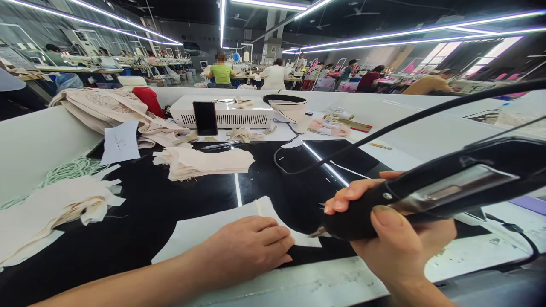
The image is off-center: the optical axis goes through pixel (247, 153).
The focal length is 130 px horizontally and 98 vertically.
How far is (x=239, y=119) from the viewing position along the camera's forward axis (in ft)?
1.758

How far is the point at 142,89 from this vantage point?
0.490 meters

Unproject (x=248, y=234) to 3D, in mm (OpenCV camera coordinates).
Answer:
(2, 144, 177)

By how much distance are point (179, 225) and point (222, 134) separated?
15.73 inches

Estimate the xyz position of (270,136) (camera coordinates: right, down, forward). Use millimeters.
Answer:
(95, -89, 523)

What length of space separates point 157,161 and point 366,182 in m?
0.422

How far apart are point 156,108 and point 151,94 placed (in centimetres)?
6.3

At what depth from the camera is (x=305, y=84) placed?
5166 millimetres

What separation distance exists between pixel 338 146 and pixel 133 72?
15.525ft

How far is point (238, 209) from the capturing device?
0.257m

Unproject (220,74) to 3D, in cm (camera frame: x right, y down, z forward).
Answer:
(-42.5, -171.7, 215.7)

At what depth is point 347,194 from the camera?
13.6 cm

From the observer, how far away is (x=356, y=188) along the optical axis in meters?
0.133

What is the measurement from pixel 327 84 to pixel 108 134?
6.027 metres

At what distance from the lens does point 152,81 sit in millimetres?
3275

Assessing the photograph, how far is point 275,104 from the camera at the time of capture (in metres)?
0.591

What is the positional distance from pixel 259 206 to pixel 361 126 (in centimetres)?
80.4

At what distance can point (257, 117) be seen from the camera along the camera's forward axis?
0.538 m
